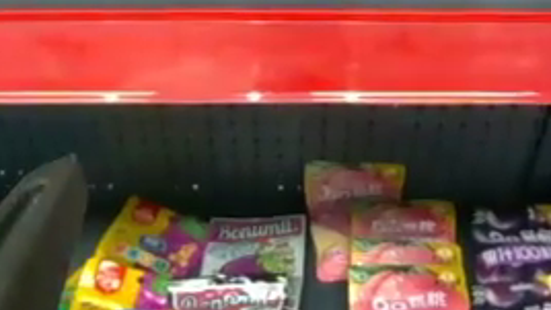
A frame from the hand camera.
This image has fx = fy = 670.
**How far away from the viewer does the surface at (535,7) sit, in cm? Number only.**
28.6

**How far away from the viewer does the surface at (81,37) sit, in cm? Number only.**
29.3

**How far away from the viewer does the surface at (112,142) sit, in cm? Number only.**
73.5

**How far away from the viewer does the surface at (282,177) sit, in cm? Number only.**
75.5

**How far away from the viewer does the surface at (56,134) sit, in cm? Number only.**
73.3

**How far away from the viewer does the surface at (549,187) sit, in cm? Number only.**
74.7

